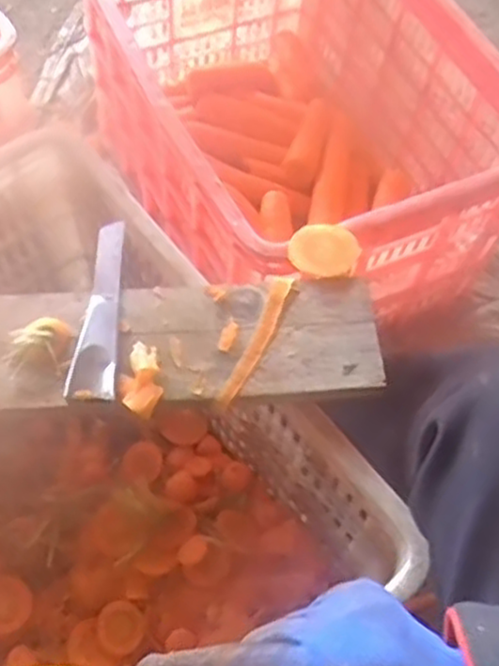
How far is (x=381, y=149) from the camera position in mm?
1011

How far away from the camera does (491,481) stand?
0.427 metres

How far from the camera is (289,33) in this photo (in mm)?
1082

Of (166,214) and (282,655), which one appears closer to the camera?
(282,655)

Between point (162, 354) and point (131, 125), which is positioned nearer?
point (162, 354)

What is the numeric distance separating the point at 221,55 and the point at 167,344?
2.089 ft

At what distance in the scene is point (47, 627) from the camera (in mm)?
763

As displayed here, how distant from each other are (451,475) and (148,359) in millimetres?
240

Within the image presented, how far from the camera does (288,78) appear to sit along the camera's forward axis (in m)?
1.080

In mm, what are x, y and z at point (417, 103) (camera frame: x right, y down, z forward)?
(201, -273, 894)

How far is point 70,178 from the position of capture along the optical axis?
0.749m

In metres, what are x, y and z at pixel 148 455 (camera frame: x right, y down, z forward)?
(-0.110, 0.134, 0.822)

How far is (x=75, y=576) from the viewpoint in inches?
30.72

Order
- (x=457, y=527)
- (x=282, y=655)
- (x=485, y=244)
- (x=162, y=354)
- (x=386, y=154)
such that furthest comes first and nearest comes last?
1. (x=386, y=154)
2. (x=485, y=244)
3. (x=162, y=354)
4. (x=457, y=527)
5. (x=282, y=655)

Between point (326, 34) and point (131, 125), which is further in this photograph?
point (326, 34)

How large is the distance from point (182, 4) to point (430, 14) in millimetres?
330

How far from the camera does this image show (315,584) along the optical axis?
0.742 meters

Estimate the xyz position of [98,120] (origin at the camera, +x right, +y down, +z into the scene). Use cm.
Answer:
(-21.5, -30.1, 106.0)

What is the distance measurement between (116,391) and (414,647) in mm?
333

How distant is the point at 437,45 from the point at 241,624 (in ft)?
2.119

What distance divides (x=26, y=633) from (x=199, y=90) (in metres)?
0.736

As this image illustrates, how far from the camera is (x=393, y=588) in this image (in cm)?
53.4

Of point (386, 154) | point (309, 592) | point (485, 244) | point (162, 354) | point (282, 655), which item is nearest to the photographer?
point (282, 655)
